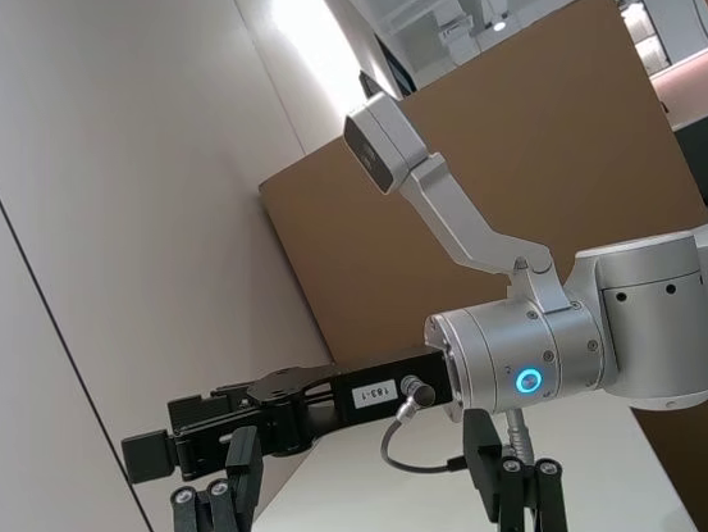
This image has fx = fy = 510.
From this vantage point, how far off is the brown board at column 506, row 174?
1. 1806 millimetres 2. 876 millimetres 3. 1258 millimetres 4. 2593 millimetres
2
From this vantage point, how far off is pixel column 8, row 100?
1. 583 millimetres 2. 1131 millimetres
1
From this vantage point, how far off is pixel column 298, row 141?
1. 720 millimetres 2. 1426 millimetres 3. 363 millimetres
2
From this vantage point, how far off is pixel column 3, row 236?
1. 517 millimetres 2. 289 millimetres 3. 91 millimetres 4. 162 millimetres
1
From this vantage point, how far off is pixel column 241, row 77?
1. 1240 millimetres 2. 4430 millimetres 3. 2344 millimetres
1
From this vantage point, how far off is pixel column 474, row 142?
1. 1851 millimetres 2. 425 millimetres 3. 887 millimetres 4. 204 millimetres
3
